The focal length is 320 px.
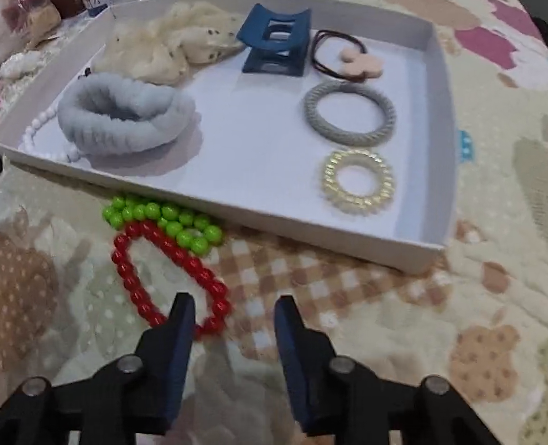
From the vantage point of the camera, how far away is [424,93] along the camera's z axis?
208 millimetres

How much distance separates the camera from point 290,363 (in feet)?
0.30

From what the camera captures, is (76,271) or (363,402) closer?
(363,402)

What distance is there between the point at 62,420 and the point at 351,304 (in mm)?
130

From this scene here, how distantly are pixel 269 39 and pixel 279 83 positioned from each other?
0.05m

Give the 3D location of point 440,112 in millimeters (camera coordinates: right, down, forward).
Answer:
(108, -68, 176)

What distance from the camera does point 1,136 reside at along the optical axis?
0.20 metres

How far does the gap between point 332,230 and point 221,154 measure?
3.63 inches

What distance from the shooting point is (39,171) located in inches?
8.09

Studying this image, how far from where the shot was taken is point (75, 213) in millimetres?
184

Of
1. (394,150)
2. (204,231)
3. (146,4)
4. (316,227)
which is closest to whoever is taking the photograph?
(316,227)

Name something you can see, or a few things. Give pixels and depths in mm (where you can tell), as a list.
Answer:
- white tray [447,115]: 166 mm
- red bead bracelet [151,272]
- green bead bracelet [167,219]

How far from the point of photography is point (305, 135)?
7.63 inches

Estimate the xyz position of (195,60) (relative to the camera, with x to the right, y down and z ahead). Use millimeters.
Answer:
(-58, -127, 222)

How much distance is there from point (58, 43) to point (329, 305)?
1.505 feet

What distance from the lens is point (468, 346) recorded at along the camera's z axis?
13.4cm

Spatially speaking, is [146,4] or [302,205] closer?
[302,205]

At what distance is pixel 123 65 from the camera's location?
20.1 centimetres
